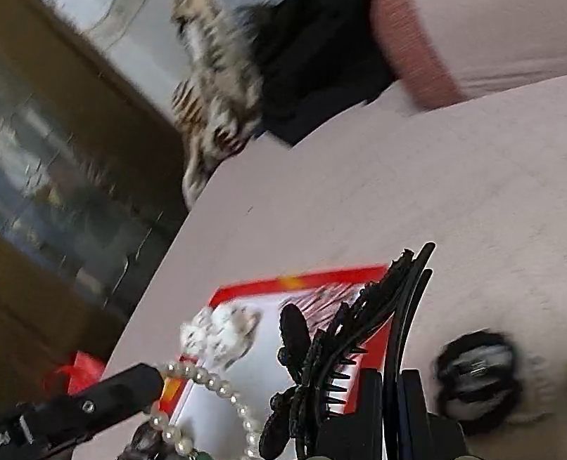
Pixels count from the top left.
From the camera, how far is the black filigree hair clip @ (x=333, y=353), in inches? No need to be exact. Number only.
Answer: 5
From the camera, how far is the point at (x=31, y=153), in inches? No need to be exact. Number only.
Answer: 42
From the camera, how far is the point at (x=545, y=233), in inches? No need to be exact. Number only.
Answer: 11
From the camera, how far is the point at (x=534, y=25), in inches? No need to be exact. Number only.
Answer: 15
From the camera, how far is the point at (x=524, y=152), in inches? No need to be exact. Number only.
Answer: 13
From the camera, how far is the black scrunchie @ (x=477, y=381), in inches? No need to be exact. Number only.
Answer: 9
